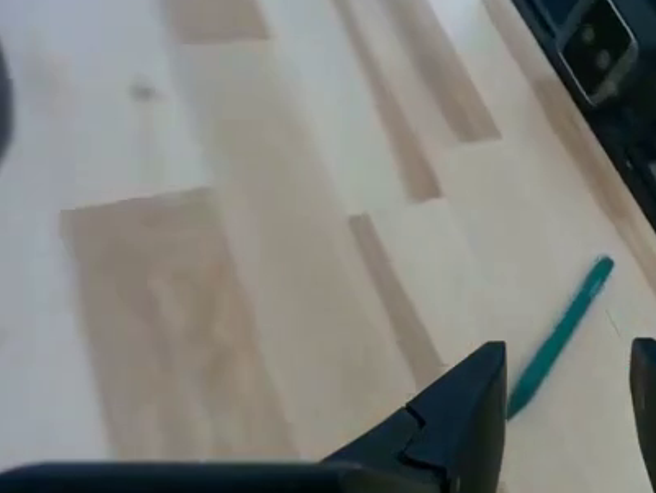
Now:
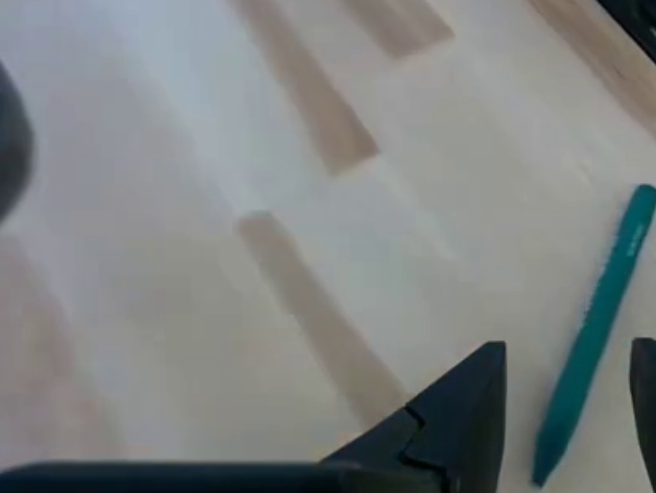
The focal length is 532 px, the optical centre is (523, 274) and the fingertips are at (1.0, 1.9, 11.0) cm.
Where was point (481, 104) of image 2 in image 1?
[511, 183]
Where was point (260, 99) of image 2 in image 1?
[373, 145]
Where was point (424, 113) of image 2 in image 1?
[475, 180]
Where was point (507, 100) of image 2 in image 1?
[528, 185]
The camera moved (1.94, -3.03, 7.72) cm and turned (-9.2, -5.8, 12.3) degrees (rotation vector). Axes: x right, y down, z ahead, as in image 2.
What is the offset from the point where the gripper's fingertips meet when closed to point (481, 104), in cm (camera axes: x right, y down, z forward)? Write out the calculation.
In image 1: (511, 183)
Lens distortion: small
Without the rotation = (511, 183) rotated by (9.2, 5.8, -12.3) degrees = (536, 91)
Shift in x = 536 − 481 = 55 px
Pixels from centre = 536 − 523 = 13 px
Depth = (focal length × move right − pixels from centre × move ahead) ÷ shift = (532 × 1.94 − 13 × 7.72) ÷ 55 = (1032.08 − 100.36) ÷ 55 = 931.72 ÷ 55 = 16.9 cm
Right of the camera = (x − centre x) × depth ÷ focal length = (481 − 523) × 16.9 ÷ 532 = -1.3 cm
Down from the camera = (y − centre y) × depth ÷ focal length = (104 − 274) × 16.9 ÷ 532 = -5.4 cm
From the fingertips = (right, down, depth) − fingertips = (-1.3, -5.4, 16.9) − (1.0, 1.9, 11.0) = (-2.3, -7.3, 5.9) cm
If I closed now, would that point be between the fingertips? no
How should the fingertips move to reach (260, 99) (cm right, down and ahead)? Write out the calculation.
In image 1: (373, 145)
Lens distortion: small
Without the rotation = (373, 145) rotated by (9.2, 5.8, -12.3) degrees = (390, 86)
Shift in x = 390 − 260 = 130 px
Pixels from centre = 390 − 523 = -133 px
Depth = (focal length × move right − pixels from centre × move ahead) ÷ shift = (532 × 1.94 − (-133) × 7.72) ÷ 130 = (1032.08 − (-1026.76)) ÷ 130 = 2058.84 ÷ 130 = 15.8 cm
Right of the camera = (x − centre x) × depth ÷ focal length = (260 − 523) × 15.8 ÷ 532 = -7.8 cm
Down from the camera = (y − centre y) × depth ÷ focal length = (99 − 274) × 15.8 ÷ 532 = -5.2 cm
From the fingertips = (right, down, depth) − fingertips = (-7.8, -5.2, 15.8) − (1.0, 1.9, 11.0) = (-8.8, -7.1, 4.8) cm
If I closed now, would that point be between the fingertips? no
